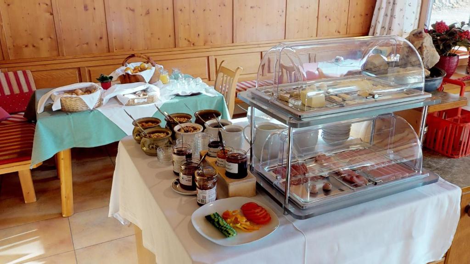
Input: Along the viewing direction, how far away is the white napkin seen at (69, 88)?
Output: 309 cm
Input: distance from camera to the white plate with vegetables seen at (235, 221)?
Output: 172 cm
Input: From where the camera sits, does the curved acrylic dome lid seen at (343, 62) lie nearer than point (46, 200)?
Output: yes
Input: Tell me how far into the scene the glass display case seen at (337, 122) sits, measured from the camera.
Output: 197 cm
Input: Distance from the white plate with vegetables seen at (235, 221) to the curved acrylic dome lid seen at (343, 62)?
Output: 81 cm
